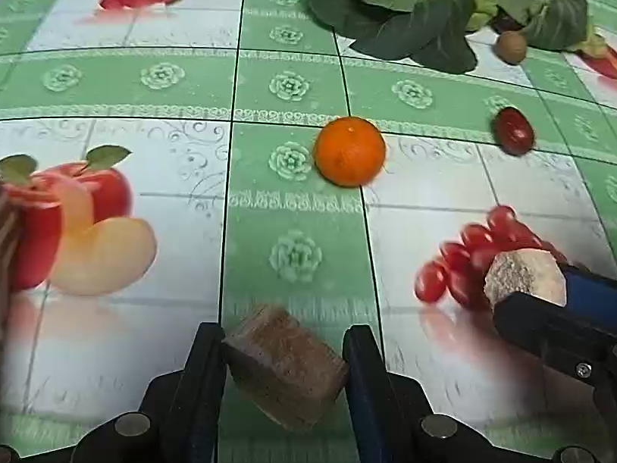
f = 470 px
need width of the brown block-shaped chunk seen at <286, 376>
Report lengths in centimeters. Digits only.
3.0
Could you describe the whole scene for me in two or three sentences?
The view looks over a green and white covering printed with flowers, apples and red fruit. A small orange citrus fruit sits near the middle, with a shiny dark red oval item to its right and leafy greens and a small round brown item at the back. Dark gripper fingers hold a brown chunk in front, and another dark device at the right edge has a pale, rough chunk at its tip.
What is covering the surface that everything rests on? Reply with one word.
Tablecloth
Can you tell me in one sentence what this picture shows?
A dark gripper holds a brown block-shaped chunk above a patterned surface with an orange fruit, a dark red oval item and some leafy greens on it.
